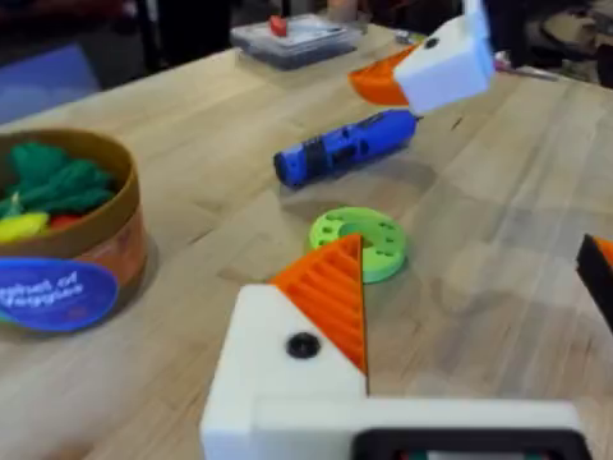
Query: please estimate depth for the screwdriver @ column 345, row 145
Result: Somewhere near 51.3 centimeters.
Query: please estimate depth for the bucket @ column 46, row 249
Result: Somewhere near 26.8 centimeters.
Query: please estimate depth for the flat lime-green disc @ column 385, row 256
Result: Somewhere near 40.1 centimeters.
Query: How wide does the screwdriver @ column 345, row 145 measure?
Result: About 4.6 centimeters, judging by the image.
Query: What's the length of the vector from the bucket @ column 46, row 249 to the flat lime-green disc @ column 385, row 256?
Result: It's about 24.1 centimeters.
